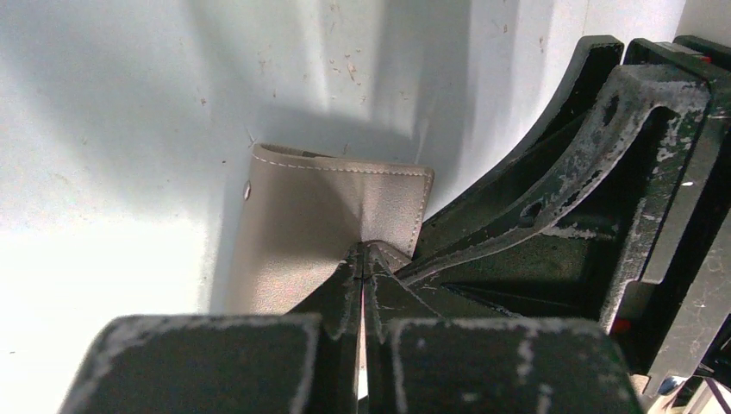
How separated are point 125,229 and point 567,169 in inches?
5.22

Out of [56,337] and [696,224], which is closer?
[696,224]

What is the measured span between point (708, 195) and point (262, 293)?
13.5cm

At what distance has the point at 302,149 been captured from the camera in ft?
0.444

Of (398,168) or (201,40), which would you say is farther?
(398,168)

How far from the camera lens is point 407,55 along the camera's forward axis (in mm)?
140

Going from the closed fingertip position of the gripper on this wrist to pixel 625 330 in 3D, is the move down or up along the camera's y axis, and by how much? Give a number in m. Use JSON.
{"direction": "down", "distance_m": 0.019}

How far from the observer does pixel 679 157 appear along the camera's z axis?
0.258 feet

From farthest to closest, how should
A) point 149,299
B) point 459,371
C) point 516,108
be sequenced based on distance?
point 516,108 > point 149,299 > point 459,371

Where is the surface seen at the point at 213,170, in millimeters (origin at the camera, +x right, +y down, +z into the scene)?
(-51, -12, 123)

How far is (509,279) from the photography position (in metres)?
0.124

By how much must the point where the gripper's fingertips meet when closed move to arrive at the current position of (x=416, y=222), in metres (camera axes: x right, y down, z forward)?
(0.023, -0.013, 0.013)

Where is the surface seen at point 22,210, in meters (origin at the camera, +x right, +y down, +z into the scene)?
(-0.096, 0.001, 0.102)

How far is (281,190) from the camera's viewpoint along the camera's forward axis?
0.127 meters

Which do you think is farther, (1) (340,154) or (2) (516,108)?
(2) (516,108)

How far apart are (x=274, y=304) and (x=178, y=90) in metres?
0.082

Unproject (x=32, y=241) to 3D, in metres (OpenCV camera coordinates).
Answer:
(-0.097, 0.010, 0.106)

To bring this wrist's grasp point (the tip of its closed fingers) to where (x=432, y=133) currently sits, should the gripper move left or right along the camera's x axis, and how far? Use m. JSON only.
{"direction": "right", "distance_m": 0.030}

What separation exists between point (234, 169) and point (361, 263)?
2.12 inches

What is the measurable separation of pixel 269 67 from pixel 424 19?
62mm

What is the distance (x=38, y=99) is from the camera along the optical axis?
0.094 m

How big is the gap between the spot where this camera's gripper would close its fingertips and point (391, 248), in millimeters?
15

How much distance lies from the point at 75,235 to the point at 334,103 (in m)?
0.092

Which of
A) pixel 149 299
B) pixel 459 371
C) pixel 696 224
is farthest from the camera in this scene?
pixel 149 299

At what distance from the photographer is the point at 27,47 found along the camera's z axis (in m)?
0.089

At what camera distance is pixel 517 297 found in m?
0.126

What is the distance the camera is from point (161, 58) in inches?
4.05
